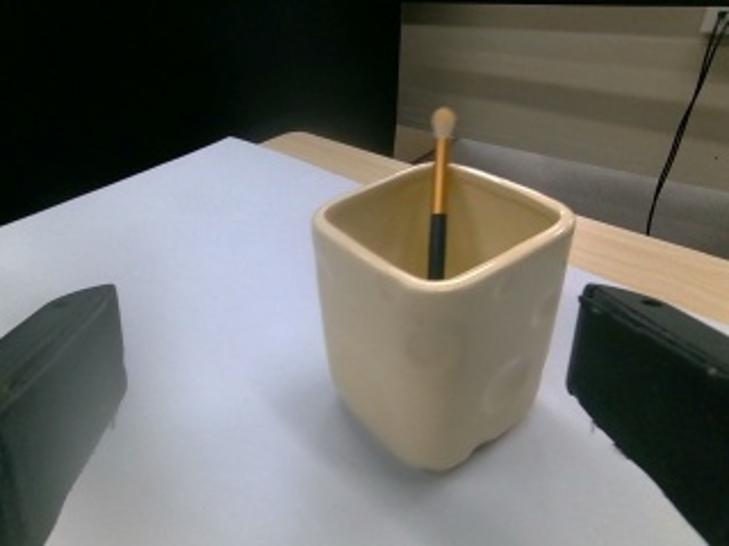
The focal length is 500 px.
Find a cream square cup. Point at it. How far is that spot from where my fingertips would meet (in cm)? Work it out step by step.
Where the fingertips would meet: at (341, 300), depth ≈ 11.2 cm
Cream square cup: at (438, 344), depth ≈ 17.1 cm
Ahead = object depth − fingertip depth = 17.1 − 11.2 = 5.9 cm
Right of the fingertips ≈ 3.8 cm
Down from the fingertips ≈ 1.9 cm
Straight-line distance = √(ahead² + right² + down²) = √(5.9² + 3.8² + 1.9²) = 7.3 cm
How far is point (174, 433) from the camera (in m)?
0.261
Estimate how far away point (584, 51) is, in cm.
118.9
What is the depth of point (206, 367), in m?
0.298
